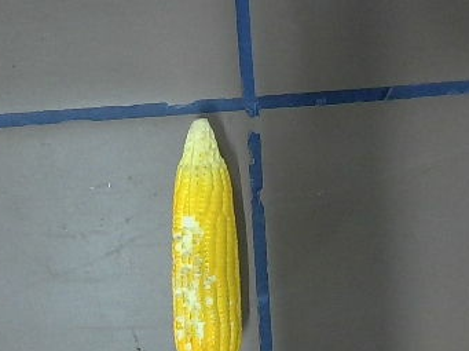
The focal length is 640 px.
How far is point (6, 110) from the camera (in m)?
0.48
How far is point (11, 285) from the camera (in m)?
0.51
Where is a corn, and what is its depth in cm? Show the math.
Pixel: (208, 321)
Opposite edges: (172, 243), (237, 241)
Size in the image = sqrt((237 - 172)**2 + (243 - 241)**2) = 65 px
Actual size ~ 4.8 cm
Distance = focal length * actual size / size in the image = 640 * 4.8 / 65 = 47.3 cm
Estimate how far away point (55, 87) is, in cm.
48.1
